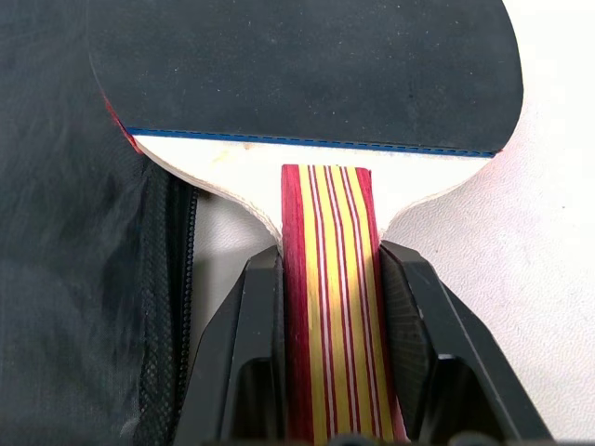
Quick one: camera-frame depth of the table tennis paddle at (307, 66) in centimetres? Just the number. 11.4
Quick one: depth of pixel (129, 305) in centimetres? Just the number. 10.3
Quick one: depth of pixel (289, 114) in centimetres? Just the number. 10.9
